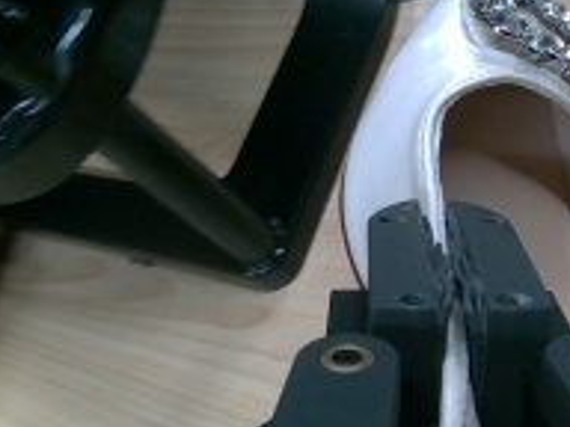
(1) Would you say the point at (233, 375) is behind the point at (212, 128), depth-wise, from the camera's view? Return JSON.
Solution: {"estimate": false}
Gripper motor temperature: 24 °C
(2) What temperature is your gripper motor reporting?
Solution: 24 °C
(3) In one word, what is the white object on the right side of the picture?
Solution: Shoe
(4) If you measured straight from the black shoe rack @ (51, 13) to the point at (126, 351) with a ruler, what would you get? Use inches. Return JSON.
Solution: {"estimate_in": 5.5}
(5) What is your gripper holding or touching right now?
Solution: The gripper is pinching the edge of a white shoe.
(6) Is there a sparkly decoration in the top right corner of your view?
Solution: Yes, there is.
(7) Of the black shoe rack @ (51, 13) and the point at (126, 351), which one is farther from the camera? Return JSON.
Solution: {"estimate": "point at (126, 351)"}
